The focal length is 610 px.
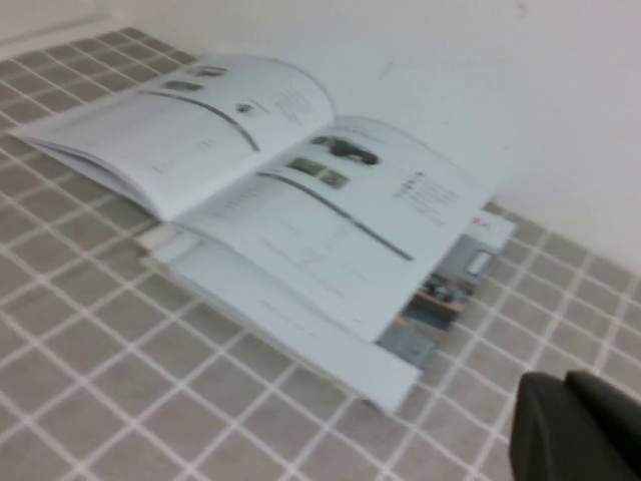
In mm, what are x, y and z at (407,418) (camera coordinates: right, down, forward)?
(63, 117, 434)

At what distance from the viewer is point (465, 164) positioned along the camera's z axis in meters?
0.670

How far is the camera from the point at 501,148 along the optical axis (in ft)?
2.091

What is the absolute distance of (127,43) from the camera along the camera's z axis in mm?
765

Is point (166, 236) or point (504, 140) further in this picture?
point (504, 140)

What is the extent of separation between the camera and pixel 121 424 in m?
0.384

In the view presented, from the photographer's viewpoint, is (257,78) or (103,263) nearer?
(103,263)

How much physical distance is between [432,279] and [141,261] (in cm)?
25.0

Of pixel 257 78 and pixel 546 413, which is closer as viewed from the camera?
pixel 546 413

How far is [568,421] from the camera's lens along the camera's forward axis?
3.73 inches

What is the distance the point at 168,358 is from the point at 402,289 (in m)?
0.204

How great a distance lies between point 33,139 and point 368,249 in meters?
0.330

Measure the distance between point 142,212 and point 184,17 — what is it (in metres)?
0.361

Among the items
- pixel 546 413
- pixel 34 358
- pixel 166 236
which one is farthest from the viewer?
pixel 166 236

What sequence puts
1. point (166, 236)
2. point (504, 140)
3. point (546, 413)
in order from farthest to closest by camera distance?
point (504, 140), point (166, 236), point (546, 413)

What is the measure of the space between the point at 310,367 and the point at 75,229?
0.748 feet

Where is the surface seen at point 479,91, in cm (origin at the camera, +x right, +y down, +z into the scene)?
(16.3, -16.4, 61.8)

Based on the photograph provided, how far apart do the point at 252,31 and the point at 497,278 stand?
413 millimetres

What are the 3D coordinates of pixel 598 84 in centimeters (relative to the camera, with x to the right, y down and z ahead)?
(25.3, -15.3, 55.2)

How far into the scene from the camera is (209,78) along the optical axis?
26.68 inches

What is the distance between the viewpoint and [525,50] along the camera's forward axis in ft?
1.875

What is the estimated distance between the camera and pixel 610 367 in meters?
0.520

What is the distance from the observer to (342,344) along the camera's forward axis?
1.509ft
